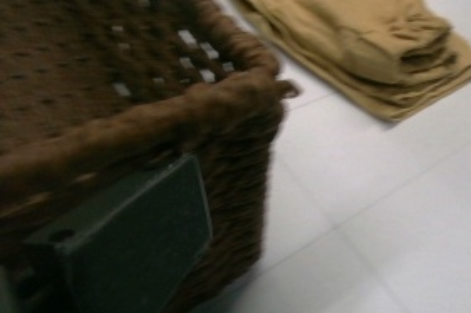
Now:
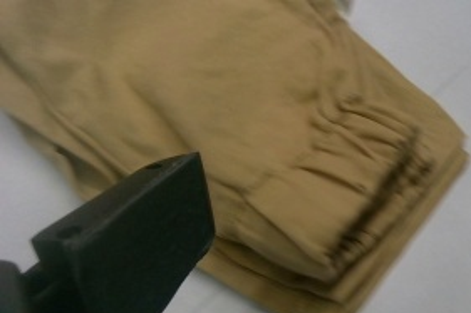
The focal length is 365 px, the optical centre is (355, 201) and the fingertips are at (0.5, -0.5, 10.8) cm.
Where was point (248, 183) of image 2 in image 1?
[363, 31]
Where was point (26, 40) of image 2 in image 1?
out of view
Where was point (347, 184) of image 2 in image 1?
[410, 38]
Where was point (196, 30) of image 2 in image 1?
out of view
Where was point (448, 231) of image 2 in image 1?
[462, 101]
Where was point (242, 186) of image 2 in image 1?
[359, 31]
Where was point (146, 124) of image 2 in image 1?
[303, 13]
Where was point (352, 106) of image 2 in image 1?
[416, 17]
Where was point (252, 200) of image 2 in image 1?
[364, 36]
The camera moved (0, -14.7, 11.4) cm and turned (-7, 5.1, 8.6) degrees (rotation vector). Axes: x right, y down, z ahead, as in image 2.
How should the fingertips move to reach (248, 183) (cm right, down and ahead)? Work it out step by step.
Match in image 1: (363, 31)
Lens distortion: small
Without the rotation = (363, 31) rotated by (7, -5.1, -8.6) degrees = (299, -24)
Disparity in y = -24 - 183 = -207 px
Pixels from centre = -24 - 201 = -225 px
Depth = (focal length * move down - pixels from centre * move ahead) / disparity = (365 * (-14.7) - (-225) * 11.4) / (-207) = (-5365.5 - (-2565)) / (-207) = -2800.5 / (-207) = 13.5 cm
Right of the camera = (x - centre x) * depth / focal length = (248 - 355) * 13.5 / 365 = -4.0 cm
Down from the camera = (y - centre y) * depth / focal length = (183 - 201) * 13.5 / 365 = -0.7 cm
From the fingertips = (right, down, depth) - fingertips = (-4.0, -0.7, 13.5) - (0.5, -0.5, 10.8) = (-4.5, -0.2, 2.7) cm
Between the fingers? no
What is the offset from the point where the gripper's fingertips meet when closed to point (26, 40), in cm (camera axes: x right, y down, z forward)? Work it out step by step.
Match in image 1: out of view, so can't triangulate
Depth by eye ~ 16.1 cm
Right of the camera = (x - centre x) * depth / focal length = (26 - 355) * 16.1 / 365 = -14.5 cm
Down from the camera = (y - centre y) * depth / focal length = (40 - 201) * 16.1 / 365 = -7.1 cm
From the fingertips = (right, down, depth) - fingertips = (-14.5, -7.1, 16.1) - (0.5, -0.5, 10.8) = (-15.0, -6.6, 5.3) cm
Between the fingers? no
